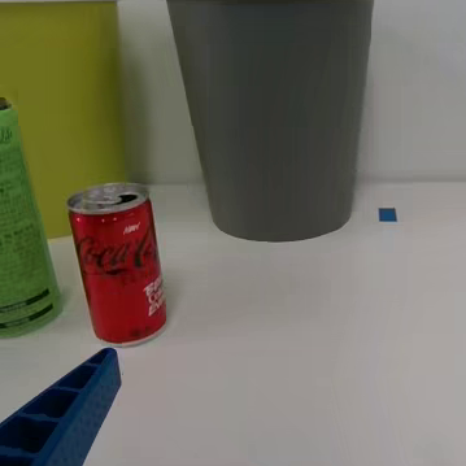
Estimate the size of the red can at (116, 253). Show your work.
Actual size ≈ 11.2 cm
Opposite edges: (105, 184), (132, 343)
Size in pixels = √((132 - 105)² + (343 - 184)²) = 161 px
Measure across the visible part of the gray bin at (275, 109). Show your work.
Actual size ≈ 16.7 cm
Opposite edges: (192, 119), (361, 115)
Size in pixels = √((361 - 192)² + (119 - 115)²) = 169 px
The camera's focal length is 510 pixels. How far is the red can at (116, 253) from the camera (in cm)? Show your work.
Distance from the camera = focal length · actual size / size in pixels = 510 · 11.2 / 161 = 35.5 cm
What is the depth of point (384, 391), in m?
0.314
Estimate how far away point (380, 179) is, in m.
0.674
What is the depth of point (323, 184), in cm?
50.1
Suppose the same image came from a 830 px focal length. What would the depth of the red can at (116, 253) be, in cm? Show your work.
Distance from the camera = focal length · actual size / size in pixels = 830 · 11.2 / 161 = 57.7 cm
